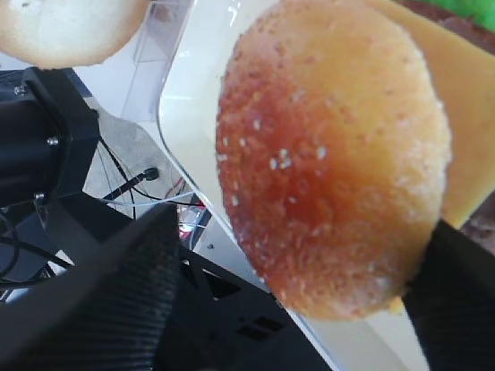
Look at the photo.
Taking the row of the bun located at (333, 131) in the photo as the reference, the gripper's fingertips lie below it.
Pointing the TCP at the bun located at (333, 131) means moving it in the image up.
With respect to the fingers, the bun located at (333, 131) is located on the right.
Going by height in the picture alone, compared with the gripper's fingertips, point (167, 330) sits lower.
